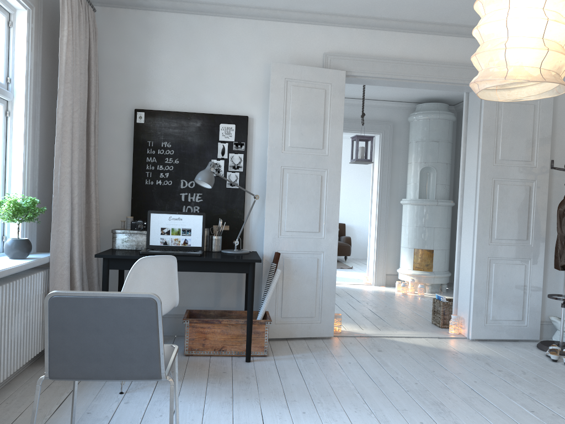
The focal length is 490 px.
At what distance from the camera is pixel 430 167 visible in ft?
23.1

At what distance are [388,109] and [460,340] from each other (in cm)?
411

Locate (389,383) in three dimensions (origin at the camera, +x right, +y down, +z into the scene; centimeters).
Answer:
(71, 108, 325)

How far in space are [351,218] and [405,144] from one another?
417 cm

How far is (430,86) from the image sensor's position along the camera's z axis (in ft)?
14.8

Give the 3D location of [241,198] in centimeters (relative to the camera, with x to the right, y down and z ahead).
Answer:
(-35, -19, 420)

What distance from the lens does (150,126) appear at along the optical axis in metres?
4.10

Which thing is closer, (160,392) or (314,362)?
(160,392)

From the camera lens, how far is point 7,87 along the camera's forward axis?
124 inches

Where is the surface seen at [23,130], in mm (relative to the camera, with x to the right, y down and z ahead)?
(-1693, -591, 3198)

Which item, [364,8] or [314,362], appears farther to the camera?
[364,8]

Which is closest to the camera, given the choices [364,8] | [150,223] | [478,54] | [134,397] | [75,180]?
[478,54]

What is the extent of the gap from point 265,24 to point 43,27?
5.77 feet

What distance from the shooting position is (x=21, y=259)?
2997 millimetres

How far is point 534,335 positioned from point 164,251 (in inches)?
135

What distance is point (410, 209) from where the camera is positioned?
23.3 feet

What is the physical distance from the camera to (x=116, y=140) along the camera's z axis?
13.6ft

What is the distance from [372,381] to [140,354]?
190 cm

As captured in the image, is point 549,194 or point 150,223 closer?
point 150,223

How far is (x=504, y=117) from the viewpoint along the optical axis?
4.41m

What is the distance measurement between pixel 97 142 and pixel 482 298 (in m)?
3.62

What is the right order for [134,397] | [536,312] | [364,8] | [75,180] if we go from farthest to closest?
1. [536,312]
2. [364,8]
3. [75,180]
4. [134,397]

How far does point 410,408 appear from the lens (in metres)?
2.85
